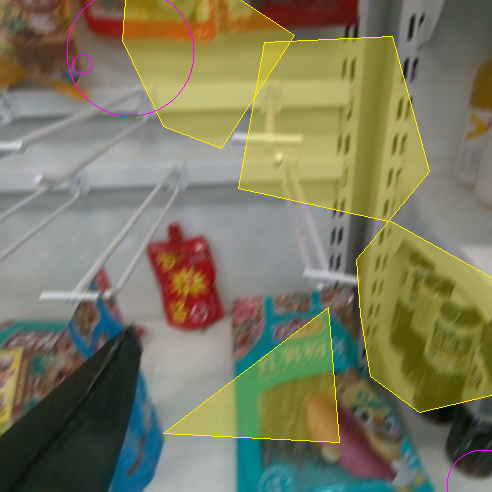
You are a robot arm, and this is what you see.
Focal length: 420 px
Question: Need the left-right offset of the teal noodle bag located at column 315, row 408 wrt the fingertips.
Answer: right: 4.3 centimetres

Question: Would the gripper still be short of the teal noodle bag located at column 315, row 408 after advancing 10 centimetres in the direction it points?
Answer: yes

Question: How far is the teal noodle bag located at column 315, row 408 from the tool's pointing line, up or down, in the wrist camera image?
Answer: down: 32.8 centimetres

